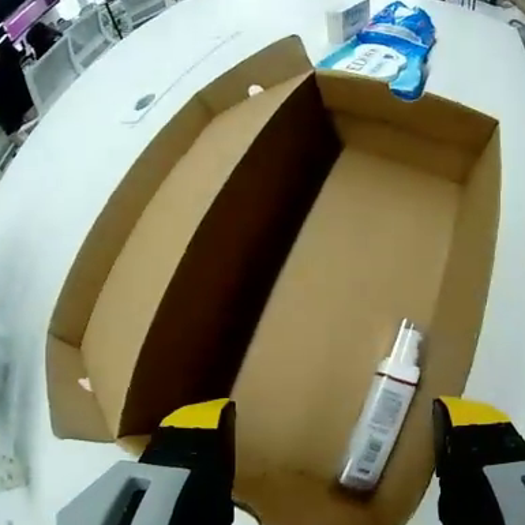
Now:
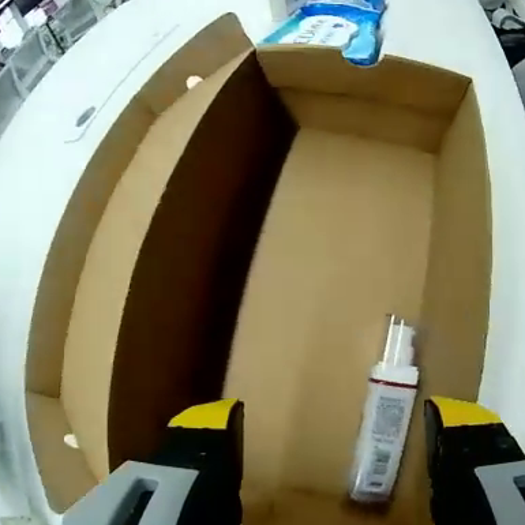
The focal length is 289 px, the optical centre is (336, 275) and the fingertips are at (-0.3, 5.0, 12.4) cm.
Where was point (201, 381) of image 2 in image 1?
[222, 359]
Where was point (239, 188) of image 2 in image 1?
[285, 193]
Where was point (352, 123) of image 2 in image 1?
[392, 148]
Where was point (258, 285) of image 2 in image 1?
[288, 282]
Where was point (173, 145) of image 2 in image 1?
[231, 146]
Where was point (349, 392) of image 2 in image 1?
[355, 384]
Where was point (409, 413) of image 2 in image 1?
[406, 407]
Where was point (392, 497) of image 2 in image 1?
[377, 485]
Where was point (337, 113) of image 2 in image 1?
[379, 138]
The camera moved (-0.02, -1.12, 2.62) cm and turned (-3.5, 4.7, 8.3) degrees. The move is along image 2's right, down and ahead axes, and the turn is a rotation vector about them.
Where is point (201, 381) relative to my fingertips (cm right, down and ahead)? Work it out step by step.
In image 1: (222, 359)
Lens distortion: too large to triangulate
Depth by eye: about 16.9 cm
Right of the camera: about -9.1 cm
Down from the camera: about 7.1 cm
Offset = (right, down, depth) - fingertips = (-9.1, 7.1, 16.9) - (-0.3, 5.0, 12.4) = (-8.8, 2.1, 4.5) cm
Between the fingers? no
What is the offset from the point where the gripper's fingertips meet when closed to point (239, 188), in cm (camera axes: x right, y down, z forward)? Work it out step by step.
In image 1: (285, 193)
Lens distortion: small
With the camera's turn undone = (285, 193) rotated by (3.5, -4.7, -8.3) degrees = (246, 182)
Parallax in x = 246 - 239 = 7 px, too small to triangulate
Depth by eye: about 18.6 cm
Right of the camera: about -6.7 cm
Down from the camera: about -6.0 cm
Offset = (right, down, depth) - fingertips = (-6.7, -6.0, 18.6) - (-0.3, 5.0, 12.4) = (-6.4, -11.0, 6.2) cm
Between the fingers? no
